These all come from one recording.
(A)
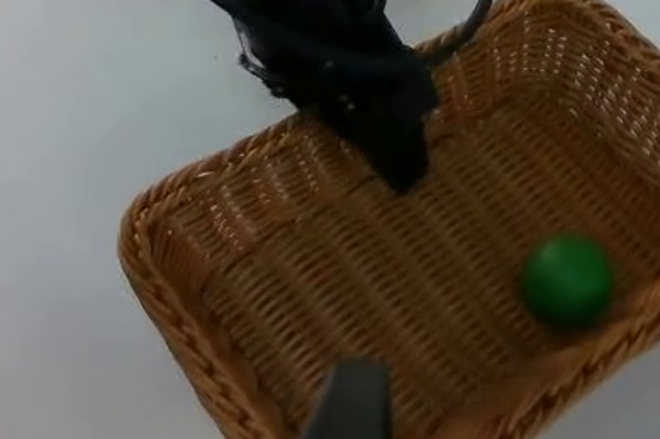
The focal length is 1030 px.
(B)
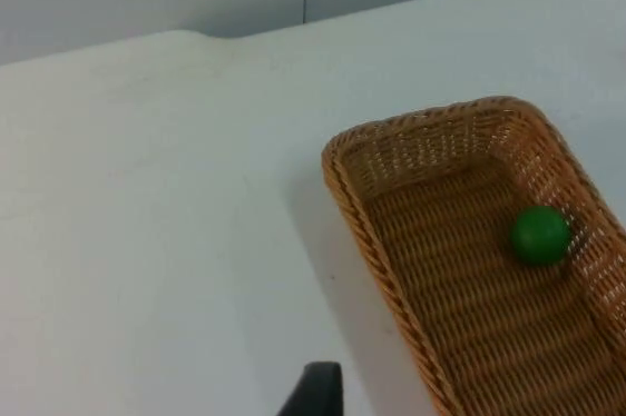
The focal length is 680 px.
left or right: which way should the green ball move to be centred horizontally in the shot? left
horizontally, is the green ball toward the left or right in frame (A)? right
